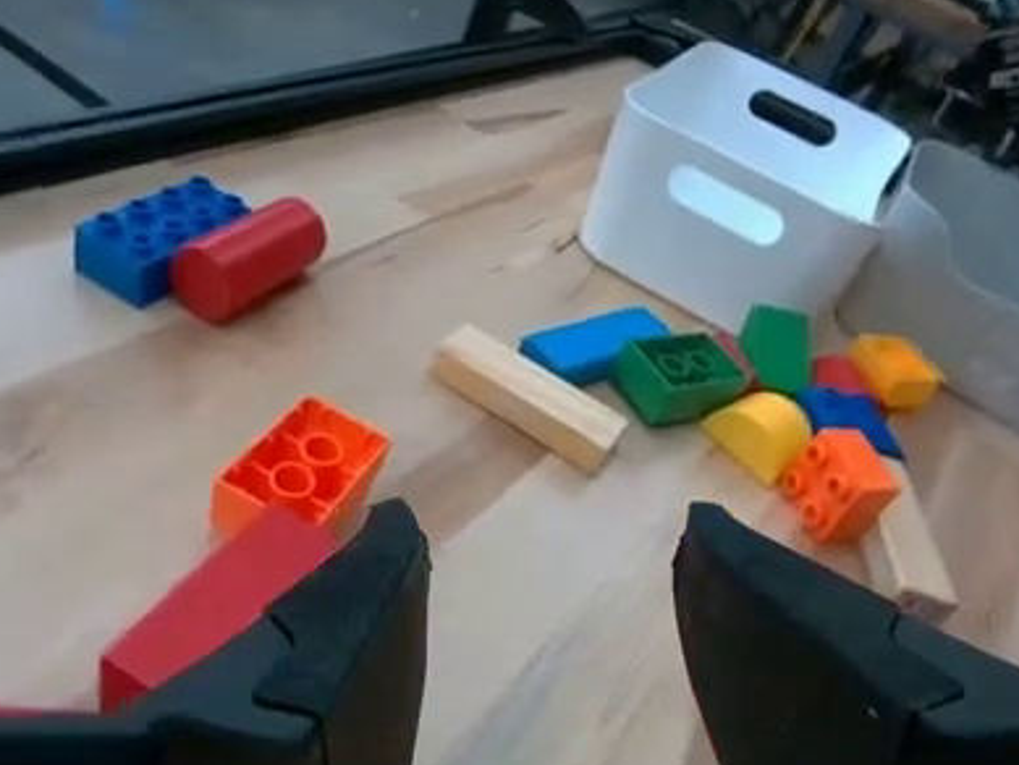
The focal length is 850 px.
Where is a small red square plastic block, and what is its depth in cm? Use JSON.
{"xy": [213, 603], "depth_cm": 20.4}
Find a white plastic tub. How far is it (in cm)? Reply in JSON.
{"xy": [760, 234], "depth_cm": 40.3}
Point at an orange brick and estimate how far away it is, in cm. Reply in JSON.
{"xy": [836, 483], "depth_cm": 32.1}
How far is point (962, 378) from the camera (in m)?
0.45
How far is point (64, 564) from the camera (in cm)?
23.0
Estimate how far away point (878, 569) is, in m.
0.32
